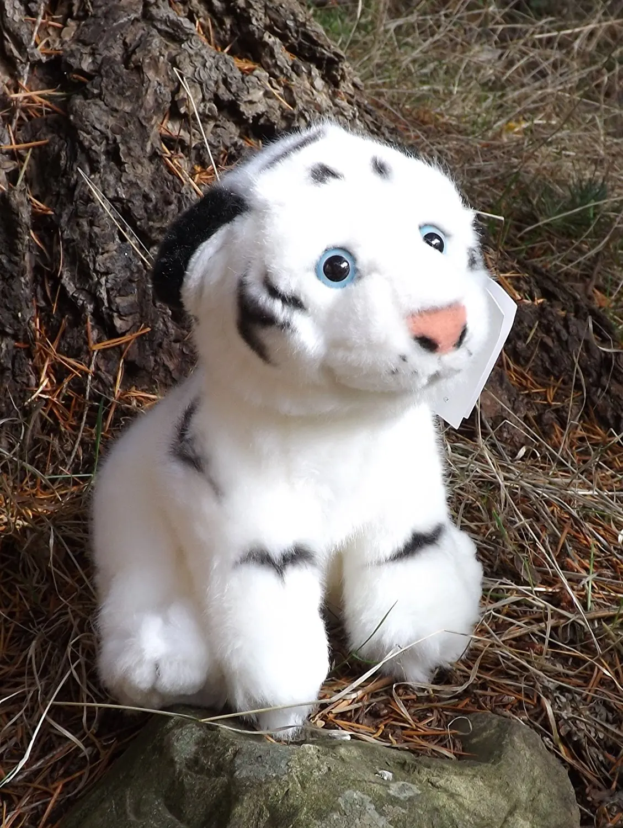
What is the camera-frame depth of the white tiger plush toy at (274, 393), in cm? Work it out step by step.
Opposite edges: (293, 134), (285, 737)
Actual size parallel to the image plane ~ 19.8 cm
Size in pixels = sqrt((293 - 285)**2 + (737 - 134)**2) = 603 px
Focal length ~ 1640 px
Depth = focal length * actual size / size in pixels = 1640 * 19.8 / 603 = 53.9 cm
